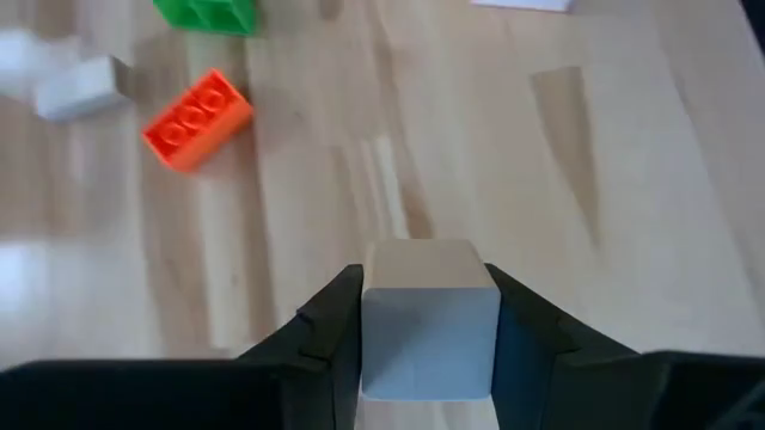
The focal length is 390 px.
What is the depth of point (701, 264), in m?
0.210
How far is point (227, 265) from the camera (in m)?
0.244
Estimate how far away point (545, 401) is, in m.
0.065
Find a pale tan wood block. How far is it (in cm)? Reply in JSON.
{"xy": [428, 312], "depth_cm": 8.4}
